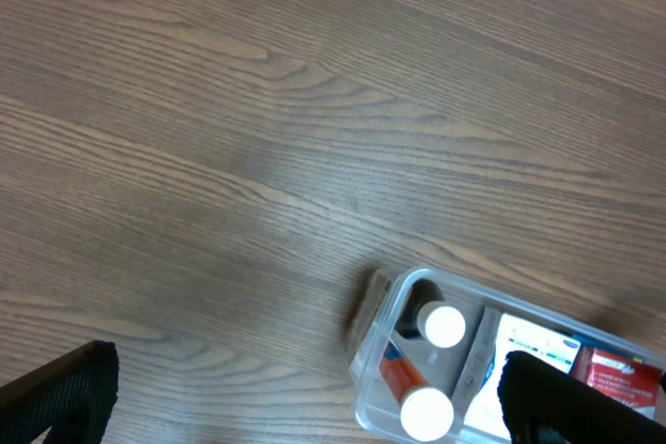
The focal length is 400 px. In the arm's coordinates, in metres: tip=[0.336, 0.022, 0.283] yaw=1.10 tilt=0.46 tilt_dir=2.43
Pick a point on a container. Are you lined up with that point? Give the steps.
Container: at (438, 363)
Spot straight below the gripper: (271, 256)
Error right in the picture ≈ 0.167 m
Error up in the picture ≈ -0.108 m
Picture right, in the arm's axes = (cos(yaw), sin(yaw)) = (cos(1.10), sin(1.10)) = (0.454, 0.891)
Picture up, in the arm's axes = (-sin(yaw), cos(yaw)) = (-0.891, 0.454)
Move = error right · picture right + error up · picture up = 0.167 · (0.454, 0.891) + (-0.108) · (-0.891, 0.454) = (0.172, 0.100) m
New position = tip + move = (0.336, 0.022) + (0.172, 0.100) = (0.508, 0.122) m
Distance to move = √(0.172² + 0.100²) = 0.199 m
Lined up (within 0.02 m)? 0.199 ≥ 0.02, so no
